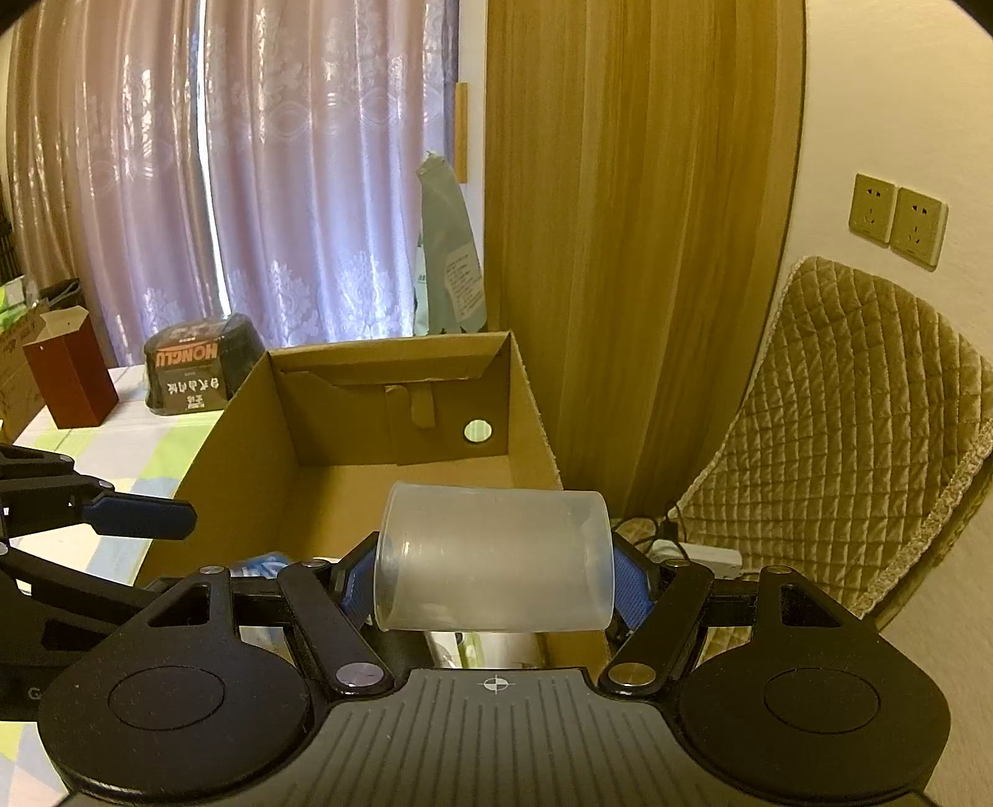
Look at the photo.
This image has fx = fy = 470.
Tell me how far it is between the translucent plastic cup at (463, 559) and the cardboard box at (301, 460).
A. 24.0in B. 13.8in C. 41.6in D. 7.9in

B

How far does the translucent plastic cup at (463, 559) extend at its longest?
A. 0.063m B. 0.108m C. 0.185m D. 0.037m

A

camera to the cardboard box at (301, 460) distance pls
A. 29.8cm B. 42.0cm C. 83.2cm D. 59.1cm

B

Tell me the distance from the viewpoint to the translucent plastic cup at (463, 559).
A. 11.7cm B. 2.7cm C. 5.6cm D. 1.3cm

A

